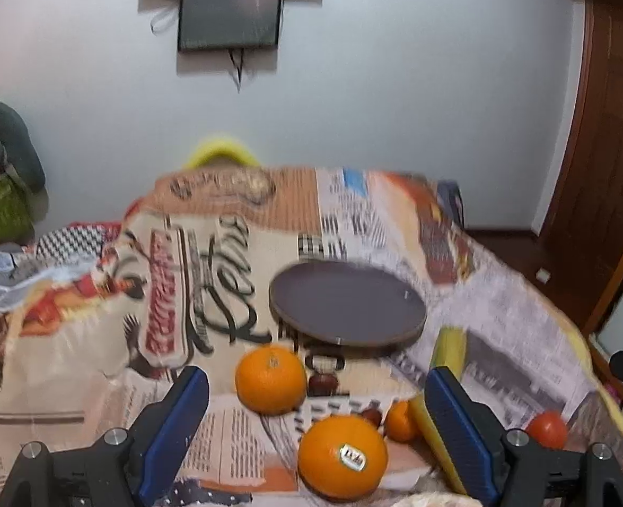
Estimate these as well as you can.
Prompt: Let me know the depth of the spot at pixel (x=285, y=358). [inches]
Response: Its depth is about 10.7 inches.

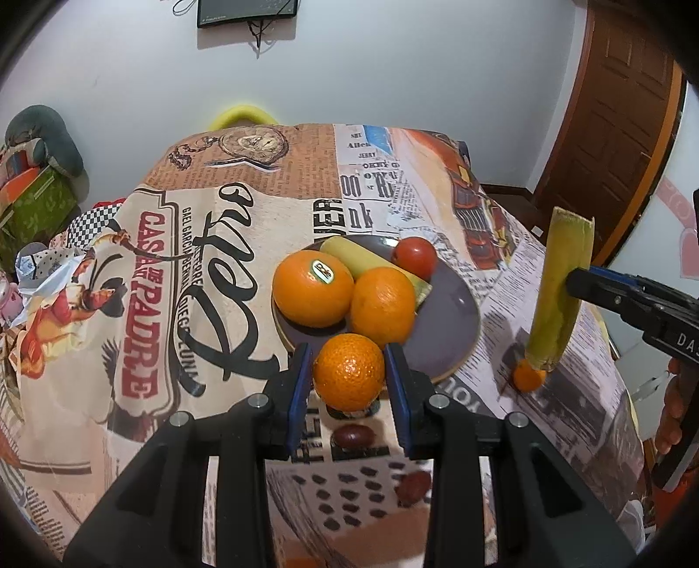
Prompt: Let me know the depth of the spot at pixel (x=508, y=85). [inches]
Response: Its depth is about 42.8 inches.

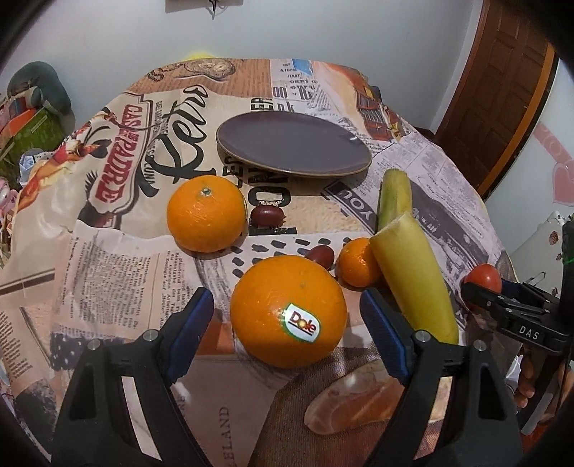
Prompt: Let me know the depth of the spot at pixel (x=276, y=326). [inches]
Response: Its depth is about 3.7 inches.

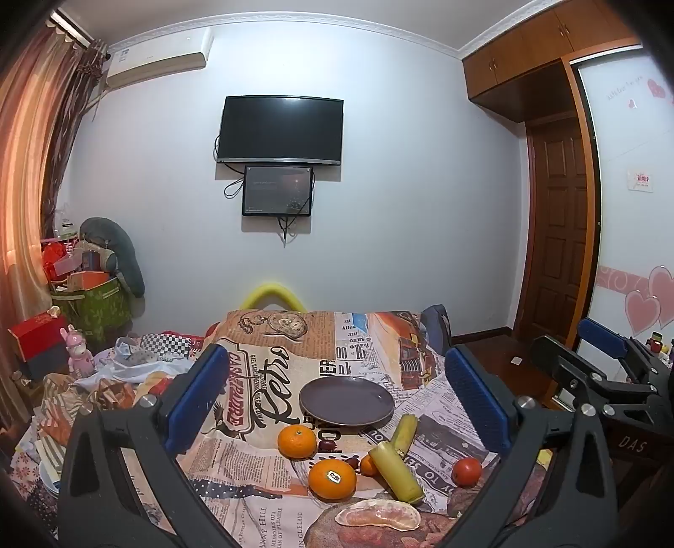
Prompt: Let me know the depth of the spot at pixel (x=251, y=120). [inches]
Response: Its depth is about 49.3 inches.

